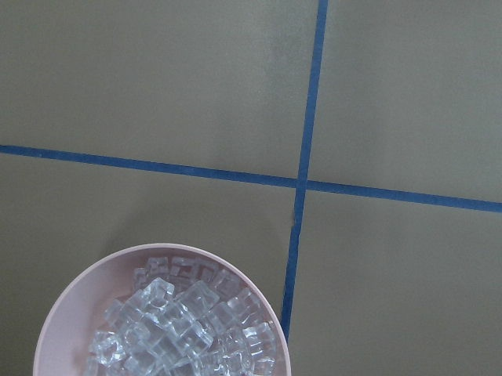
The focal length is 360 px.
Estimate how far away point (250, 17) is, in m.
0.405
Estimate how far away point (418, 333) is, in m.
0.361
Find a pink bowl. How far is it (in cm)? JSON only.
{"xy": [75, 315], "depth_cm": 31.4}
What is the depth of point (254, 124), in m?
0.393
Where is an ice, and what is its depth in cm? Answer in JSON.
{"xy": [225, 283], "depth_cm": 32.0}
